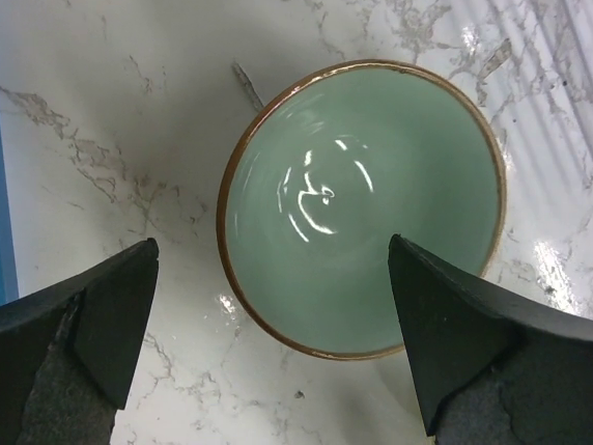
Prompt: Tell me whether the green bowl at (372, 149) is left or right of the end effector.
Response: right

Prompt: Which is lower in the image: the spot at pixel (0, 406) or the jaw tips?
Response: the spot at pixel (0, 406)

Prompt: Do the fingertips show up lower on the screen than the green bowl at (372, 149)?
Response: yes

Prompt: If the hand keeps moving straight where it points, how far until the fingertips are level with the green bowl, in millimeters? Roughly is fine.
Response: 64 mm

